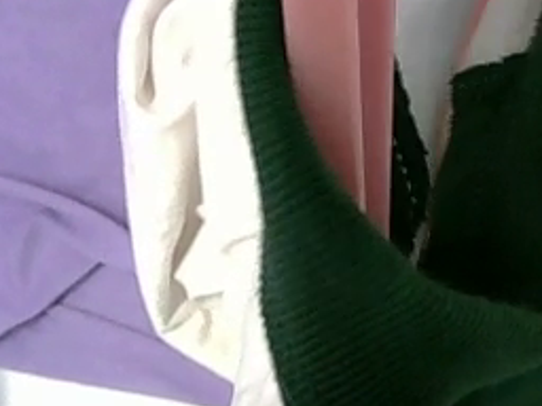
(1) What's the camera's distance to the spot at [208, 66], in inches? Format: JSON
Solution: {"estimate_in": 10.4}
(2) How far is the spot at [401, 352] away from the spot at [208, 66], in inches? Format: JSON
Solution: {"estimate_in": 7.3}
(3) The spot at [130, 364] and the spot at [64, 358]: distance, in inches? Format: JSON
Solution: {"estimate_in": 1.3}
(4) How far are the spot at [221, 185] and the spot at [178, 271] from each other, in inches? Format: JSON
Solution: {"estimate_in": 1.8}
